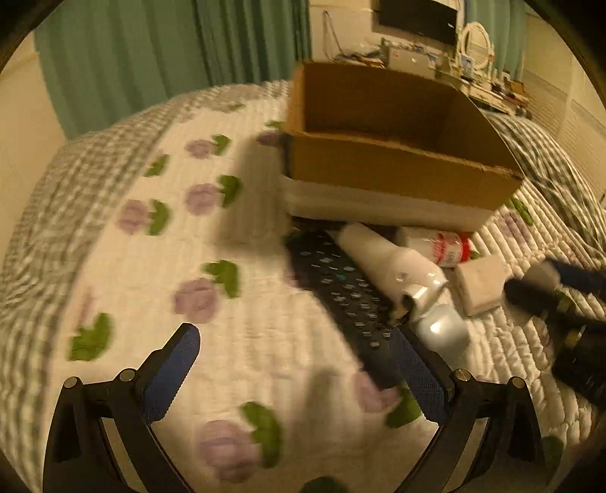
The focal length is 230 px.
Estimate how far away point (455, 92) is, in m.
0.198
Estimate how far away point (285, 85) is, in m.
0.413
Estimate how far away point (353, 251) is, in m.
0.191
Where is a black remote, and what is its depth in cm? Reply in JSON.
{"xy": [360, 310], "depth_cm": 16.5}
